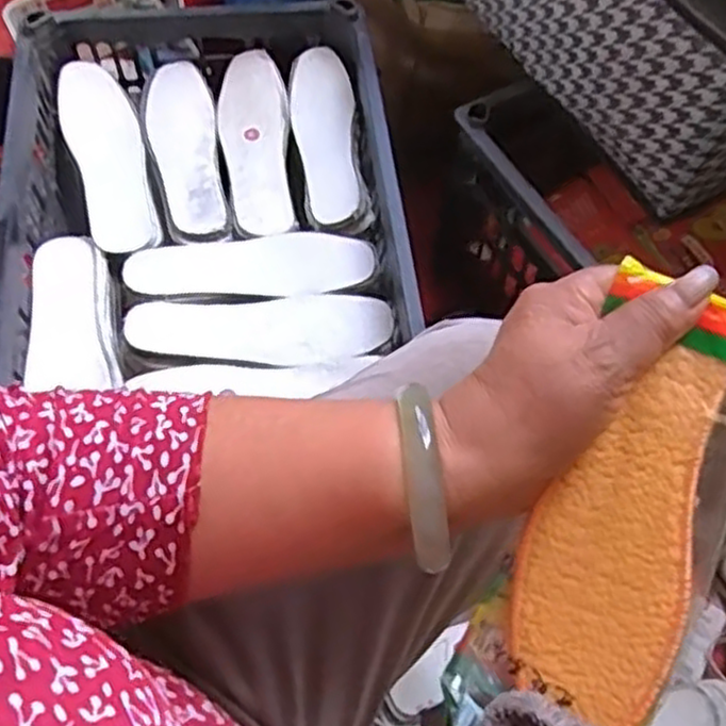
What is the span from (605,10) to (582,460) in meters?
0.478

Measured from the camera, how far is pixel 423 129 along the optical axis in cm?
93.1

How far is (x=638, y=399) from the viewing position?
31.2 cm

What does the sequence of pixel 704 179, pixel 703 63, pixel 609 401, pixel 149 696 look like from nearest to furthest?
pixel 149 696, pixel 609 401, pixel 703 63, pixel 704 179

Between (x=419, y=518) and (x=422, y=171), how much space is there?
73.1cm

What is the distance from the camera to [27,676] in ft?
0.704

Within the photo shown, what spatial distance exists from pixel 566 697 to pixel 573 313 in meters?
0.146

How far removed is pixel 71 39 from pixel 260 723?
0.711m

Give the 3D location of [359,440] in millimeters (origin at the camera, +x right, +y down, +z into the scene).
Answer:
(-1, 29, 301)

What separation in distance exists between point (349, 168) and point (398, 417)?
517 mm

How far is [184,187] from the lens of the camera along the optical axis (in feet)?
2.566

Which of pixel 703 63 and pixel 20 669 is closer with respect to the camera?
pixel 20 669

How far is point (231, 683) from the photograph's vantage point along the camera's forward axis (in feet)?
1.273

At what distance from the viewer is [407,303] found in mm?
704

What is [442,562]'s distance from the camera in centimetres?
31.5

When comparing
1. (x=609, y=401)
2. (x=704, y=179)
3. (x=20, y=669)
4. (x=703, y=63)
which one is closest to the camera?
(x=20, y=669)

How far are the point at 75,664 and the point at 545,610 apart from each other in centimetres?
17.2

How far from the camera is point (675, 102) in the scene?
633 mm

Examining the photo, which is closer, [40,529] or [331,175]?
[40,529]

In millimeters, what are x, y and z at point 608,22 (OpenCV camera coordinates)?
(203, -281, 649)

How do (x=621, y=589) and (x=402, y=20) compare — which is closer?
(x=621, y=589)

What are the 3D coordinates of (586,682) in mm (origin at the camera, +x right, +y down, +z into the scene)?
(83, 120, 295)

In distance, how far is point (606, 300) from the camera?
322mm
